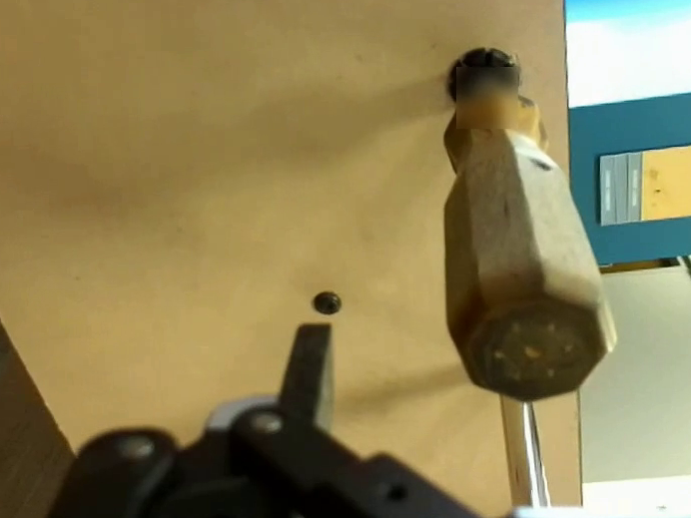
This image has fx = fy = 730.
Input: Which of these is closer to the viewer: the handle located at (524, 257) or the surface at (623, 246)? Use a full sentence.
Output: Between the handle located at (524, 257) and the surface at (623, 246), the one more in the foreground is the handle located at (524, 257).
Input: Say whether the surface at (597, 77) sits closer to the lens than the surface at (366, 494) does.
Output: no
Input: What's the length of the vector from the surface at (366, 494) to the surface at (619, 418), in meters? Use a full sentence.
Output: The segment joining the surface at (366, 494) and the surface at (619, 418) has a length of 4.616 m.
